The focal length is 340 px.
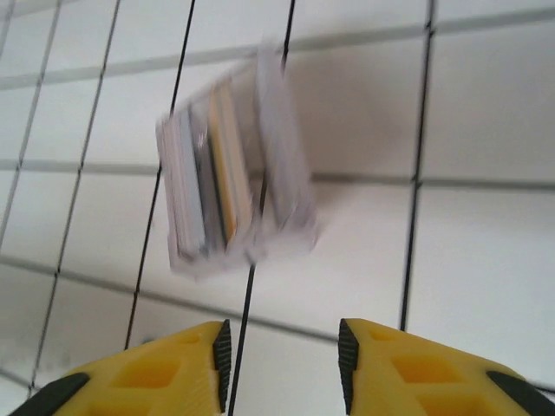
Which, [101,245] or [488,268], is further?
[101,245]

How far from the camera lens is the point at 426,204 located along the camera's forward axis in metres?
0.199

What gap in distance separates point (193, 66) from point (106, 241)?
0.554 feet

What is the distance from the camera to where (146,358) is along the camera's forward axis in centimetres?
7.0

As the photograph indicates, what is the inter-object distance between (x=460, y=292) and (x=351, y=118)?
12.4 centimetres

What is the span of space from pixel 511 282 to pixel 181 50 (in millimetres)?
299

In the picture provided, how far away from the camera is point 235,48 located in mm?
276

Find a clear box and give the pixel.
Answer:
[282,139]

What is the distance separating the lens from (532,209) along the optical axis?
178mm

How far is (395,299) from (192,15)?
0.948 ft

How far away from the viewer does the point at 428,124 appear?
0.206 meters

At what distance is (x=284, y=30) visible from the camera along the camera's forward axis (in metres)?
0.260

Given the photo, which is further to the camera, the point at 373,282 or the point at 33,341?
the point at 33,341

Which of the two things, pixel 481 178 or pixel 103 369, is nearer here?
pixel 103 369

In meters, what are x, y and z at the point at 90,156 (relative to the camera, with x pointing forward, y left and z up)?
(0.324, 0.177, 0.053)

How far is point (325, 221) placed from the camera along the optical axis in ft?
0.725

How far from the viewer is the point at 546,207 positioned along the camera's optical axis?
17.5 centimetres

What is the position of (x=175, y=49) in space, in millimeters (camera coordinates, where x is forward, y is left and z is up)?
(303, 91, 144)
